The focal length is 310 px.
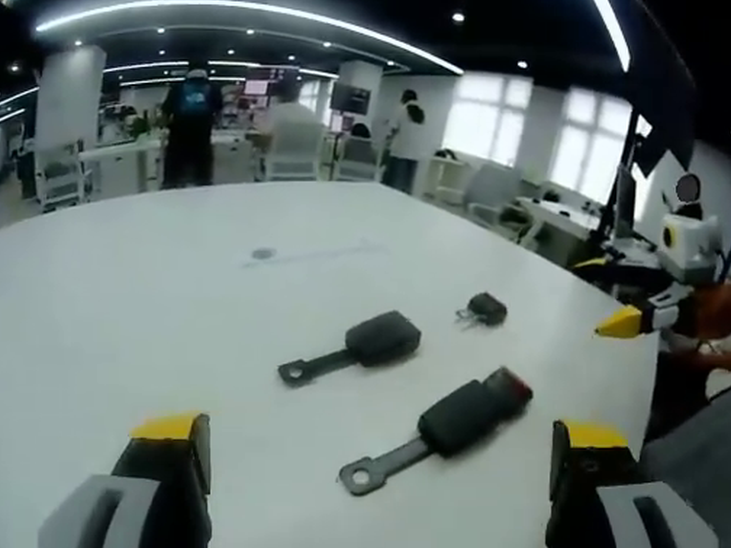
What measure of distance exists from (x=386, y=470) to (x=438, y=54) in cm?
606.8

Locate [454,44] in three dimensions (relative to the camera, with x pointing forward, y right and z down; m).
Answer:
(4.015, 1.484, -3.937)

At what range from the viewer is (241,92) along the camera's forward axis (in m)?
3.243

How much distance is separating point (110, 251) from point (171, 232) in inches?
5.59

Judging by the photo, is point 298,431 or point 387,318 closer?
point 298,431

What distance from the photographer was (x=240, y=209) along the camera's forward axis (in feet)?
2.392

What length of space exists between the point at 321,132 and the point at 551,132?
3804 mm

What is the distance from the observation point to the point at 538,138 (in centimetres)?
412.6

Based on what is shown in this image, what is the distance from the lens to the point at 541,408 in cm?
28.1

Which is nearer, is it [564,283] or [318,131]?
[564,283]

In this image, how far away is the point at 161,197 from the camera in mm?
749

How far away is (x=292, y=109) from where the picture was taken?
2.464 metres

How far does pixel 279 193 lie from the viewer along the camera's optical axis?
92.2cm

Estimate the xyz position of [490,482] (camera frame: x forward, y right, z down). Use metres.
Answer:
(0.200, 0.104, 0.175)

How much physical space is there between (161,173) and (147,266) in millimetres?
2687

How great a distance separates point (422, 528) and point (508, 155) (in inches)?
215.26

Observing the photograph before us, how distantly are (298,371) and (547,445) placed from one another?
0.869 feet

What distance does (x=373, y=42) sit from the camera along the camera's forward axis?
447.0 cm

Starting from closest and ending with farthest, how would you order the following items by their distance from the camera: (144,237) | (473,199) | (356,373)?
(356,373) → (144,237) → (473,199)

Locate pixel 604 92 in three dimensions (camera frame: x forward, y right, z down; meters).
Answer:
(3.045, 3.658, -2.850)

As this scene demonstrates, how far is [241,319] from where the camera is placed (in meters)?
0.351

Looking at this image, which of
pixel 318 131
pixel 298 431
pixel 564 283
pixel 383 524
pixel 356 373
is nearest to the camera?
pixel 383 524

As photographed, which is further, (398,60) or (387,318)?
(398,60)
